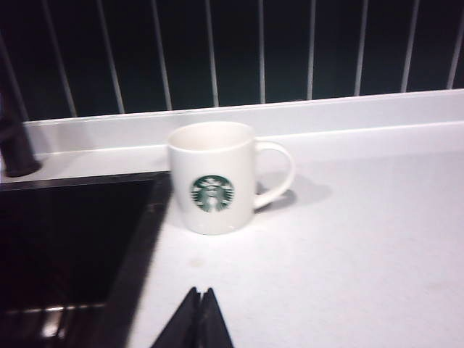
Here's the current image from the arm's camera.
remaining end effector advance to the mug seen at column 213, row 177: 18.3 cm
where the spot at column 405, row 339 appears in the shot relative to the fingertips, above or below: below
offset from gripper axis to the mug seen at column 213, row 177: 1.5 cm to the left and 7.3 cm down
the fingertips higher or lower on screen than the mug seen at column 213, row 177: lower
